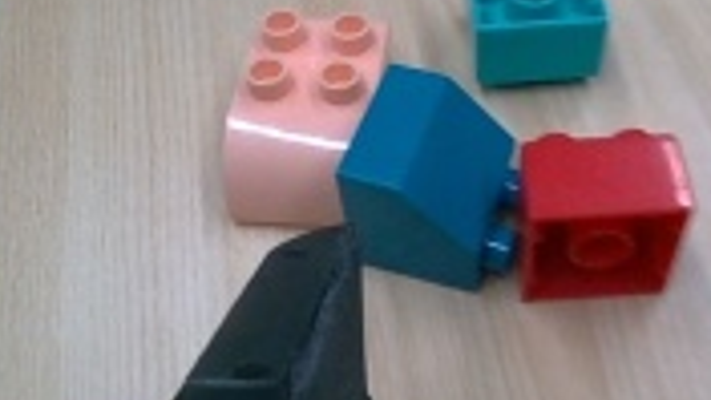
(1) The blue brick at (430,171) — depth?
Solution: About 17.4cm
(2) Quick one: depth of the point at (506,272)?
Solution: About 19.0cm
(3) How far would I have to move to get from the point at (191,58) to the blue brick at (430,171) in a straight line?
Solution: About 9.1cm
